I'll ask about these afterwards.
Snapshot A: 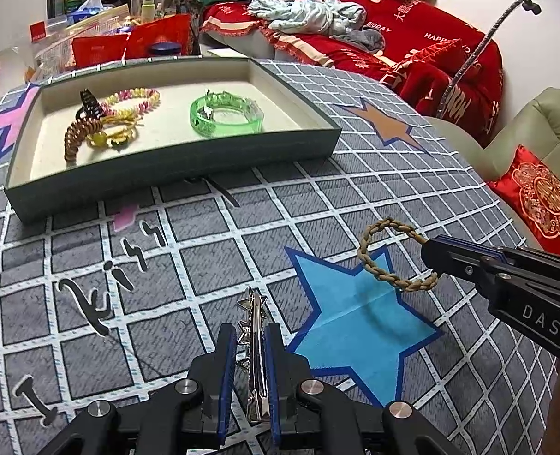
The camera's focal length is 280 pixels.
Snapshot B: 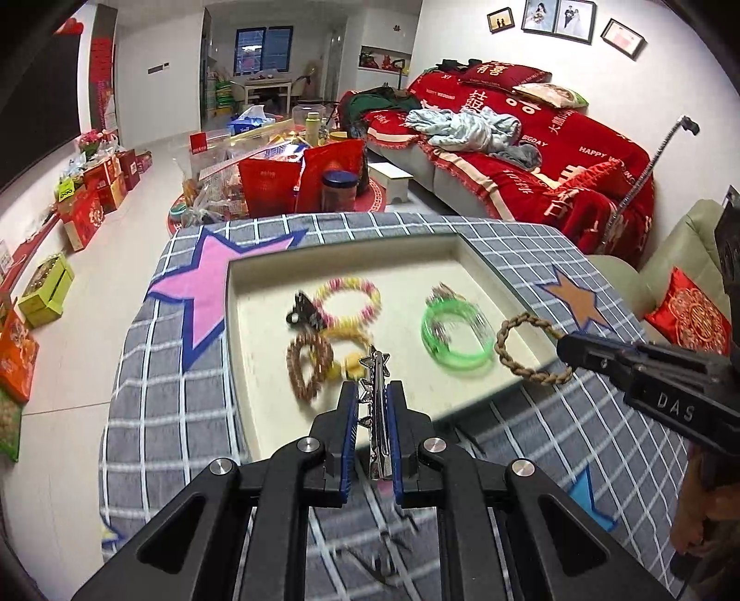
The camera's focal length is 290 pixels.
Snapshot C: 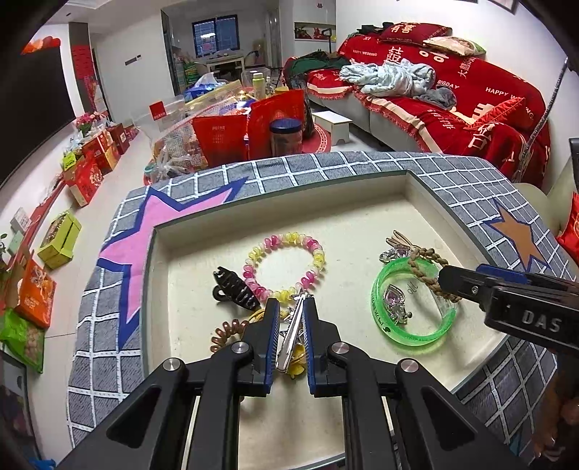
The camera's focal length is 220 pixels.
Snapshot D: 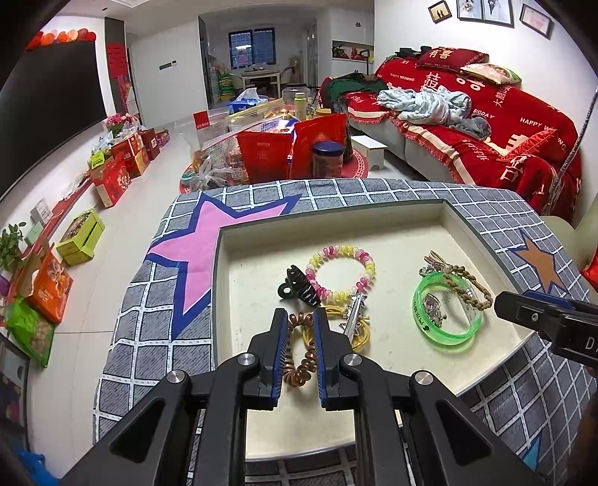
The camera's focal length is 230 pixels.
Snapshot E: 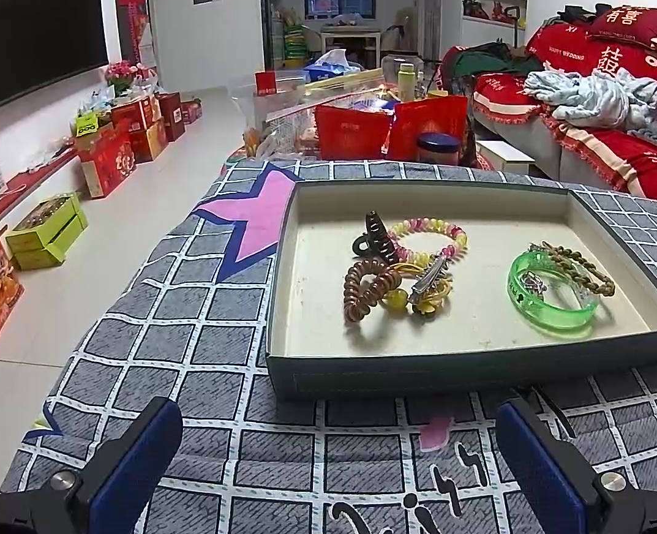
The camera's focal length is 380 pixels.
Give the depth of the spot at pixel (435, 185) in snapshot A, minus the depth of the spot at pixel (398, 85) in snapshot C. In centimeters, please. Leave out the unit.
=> -63.7
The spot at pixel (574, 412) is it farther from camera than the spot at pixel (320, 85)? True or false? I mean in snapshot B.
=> False
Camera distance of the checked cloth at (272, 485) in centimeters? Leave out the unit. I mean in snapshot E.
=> 15.6
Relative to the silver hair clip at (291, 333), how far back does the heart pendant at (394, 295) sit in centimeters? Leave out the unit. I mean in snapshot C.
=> 2.2
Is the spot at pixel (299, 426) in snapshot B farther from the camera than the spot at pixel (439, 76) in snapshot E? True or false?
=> False
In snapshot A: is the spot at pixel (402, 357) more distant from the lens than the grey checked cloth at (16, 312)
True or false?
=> True
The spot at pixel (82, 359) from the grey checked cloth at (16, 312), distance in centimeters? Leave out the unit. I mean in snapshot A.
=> 5.7
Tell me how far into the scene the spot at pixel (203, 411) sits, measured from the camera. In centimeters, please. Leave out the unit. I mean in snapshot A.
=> 6.2
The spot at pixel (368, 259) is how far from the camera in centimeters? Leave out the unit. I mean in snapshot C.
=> 19.2
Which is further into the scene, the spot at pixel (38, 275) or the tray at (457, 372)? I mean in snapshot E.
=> spot at pixel (38, 275)
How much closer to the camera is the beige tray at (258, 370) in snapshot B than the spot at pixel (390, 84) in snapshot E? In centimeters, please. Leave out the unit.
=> 88.8
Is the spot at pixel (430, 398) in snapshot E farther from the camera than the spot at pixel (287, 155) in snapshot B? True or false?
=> False
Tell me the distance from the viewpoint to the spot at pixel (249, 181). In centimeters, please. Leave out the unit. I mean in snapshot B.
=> 60.8
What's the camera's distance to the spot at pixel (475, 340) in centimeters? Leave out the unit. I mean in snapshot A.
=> 18.9
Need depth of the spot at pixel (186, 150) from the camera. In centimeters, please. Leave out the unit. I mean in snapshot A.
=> 19.2
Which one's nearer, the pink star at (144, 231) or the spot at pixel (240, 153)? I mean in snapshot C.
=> pink star at (144, 231)
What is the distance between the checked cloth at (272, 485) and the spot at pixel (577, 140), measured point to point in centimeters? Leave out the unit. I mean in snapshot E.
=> 159.4
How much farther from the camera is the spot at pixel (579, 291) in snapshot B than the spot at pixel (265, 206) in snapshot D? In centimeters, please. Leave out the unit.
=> 7.0
